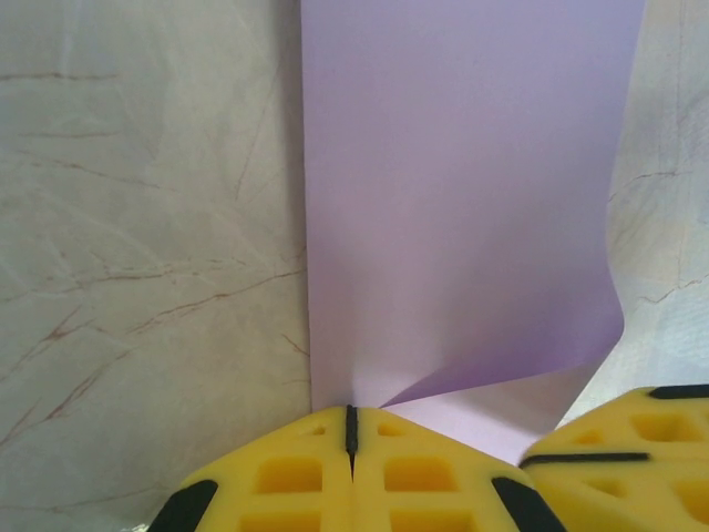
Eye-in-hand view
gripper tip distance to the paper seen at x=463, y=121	7cm
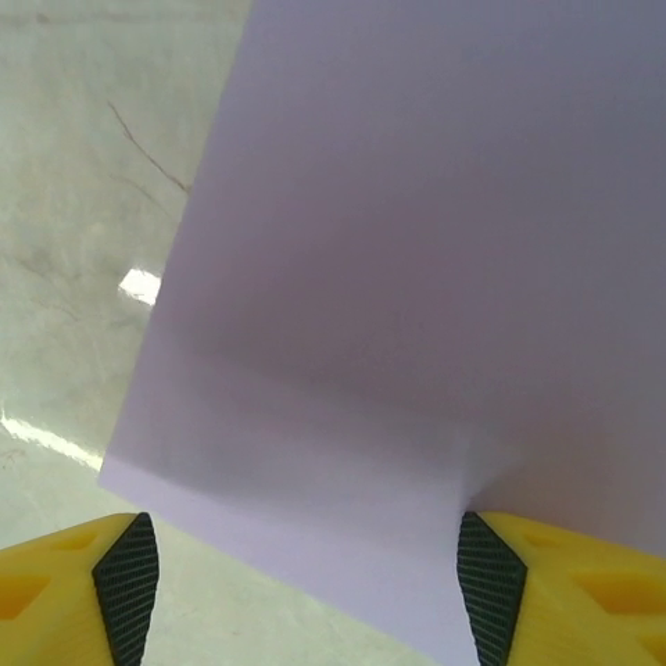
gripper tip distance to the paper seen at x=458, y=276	5cm
